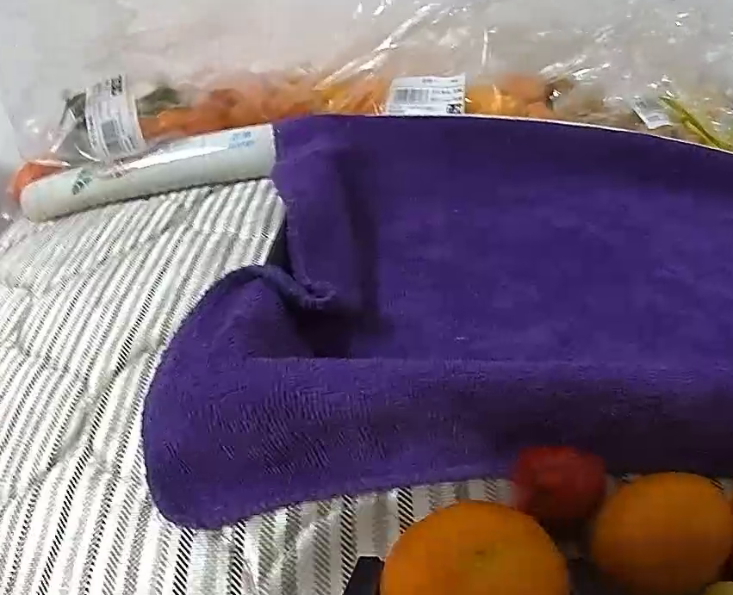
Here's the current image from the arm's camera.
> What distance is the surface at [232, 287] from the camera at, in metres? No need to be exact. Tell me briefly.
Depth: 0.15 metres.
> Of the surface at [302, 337] and the surface at [185, 116], which lies nearer to the camera? Answer in a sentence.
Pretty sure it's the surface at [302, 337].
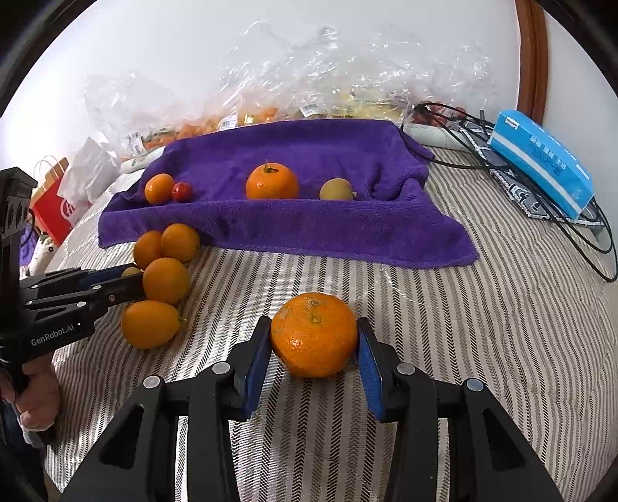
> What distance is the surface at [151, 234] from the camera at, in metres? No need to be exact. Tell me briefly.
Depth: 0.17 metres.
> Of the surface at [369, 458] and the surface at [465, 317], which lies nearer to the camera? Answer in a sentence.
Pretty sure it's the surface at [369, 458].
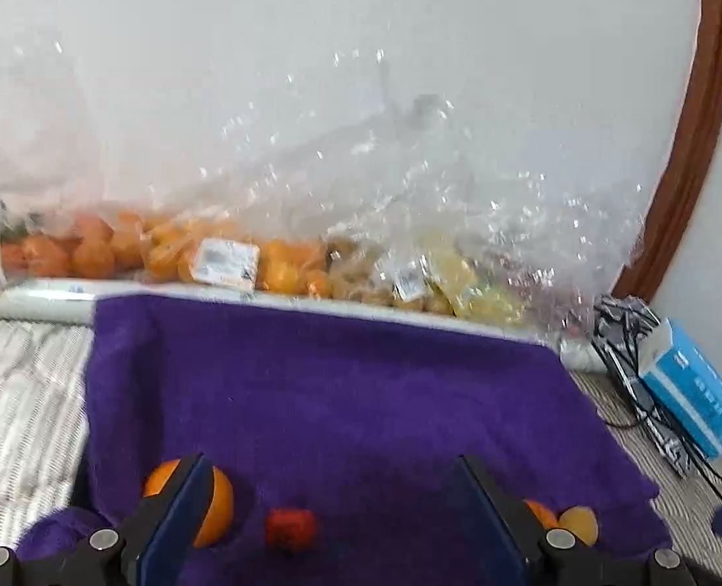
> What distance is the surface at [628, 437] from the camera at, in metres? No need to be exact. Tell me briefly.
Depth: 0.31 metres.
> Of the surface at [379, 362] and the surface at [482, 327], which lies nearer to the camera? Answer in a sentence.
Pretty sure it's the surface at [379, 362].
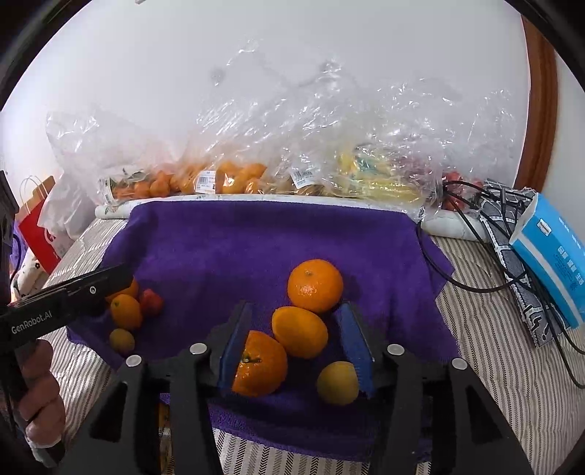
> What distance is the surface at [434, 107] from the camera at, in metres? No need to be exact. Tell me briefly.
Depth: 0.22 metres.
> Of the surface at [359, 416] and the surface at [345, 248], which lies nearer to the camera? Answer in a sentence.
Pretty sure it's the surface at [359, 416].
